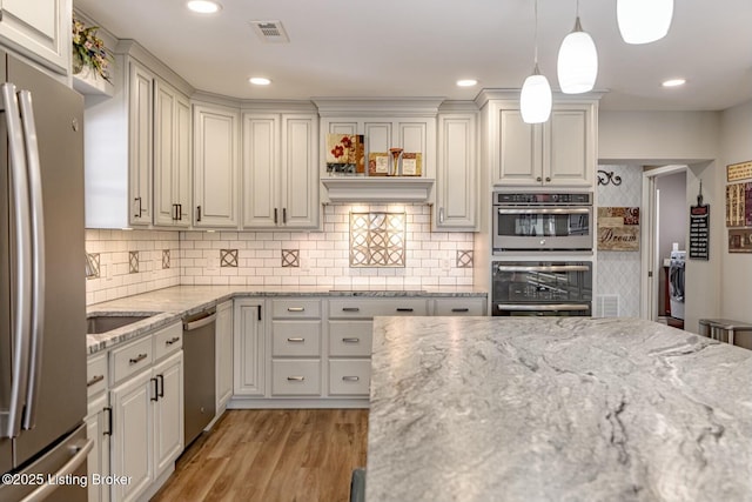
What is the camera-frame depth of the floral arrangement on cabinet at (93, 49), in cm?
250.4
